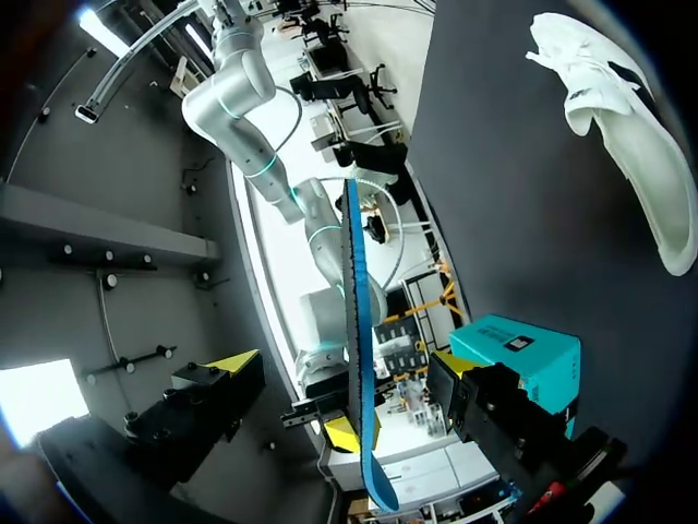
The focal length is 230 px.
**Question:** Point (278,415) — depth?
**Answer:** 283.8 centimeters

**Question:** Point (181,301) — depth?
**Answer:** 229.4 centimeters

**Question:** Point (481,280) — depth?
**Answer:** 62.7 centimeters

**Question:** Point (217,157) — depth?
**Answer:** 319.1 centimeters

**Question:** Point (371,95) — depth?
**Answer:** 286.4 centimeters

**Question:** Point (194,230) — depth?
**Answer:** 294.6 centimeters

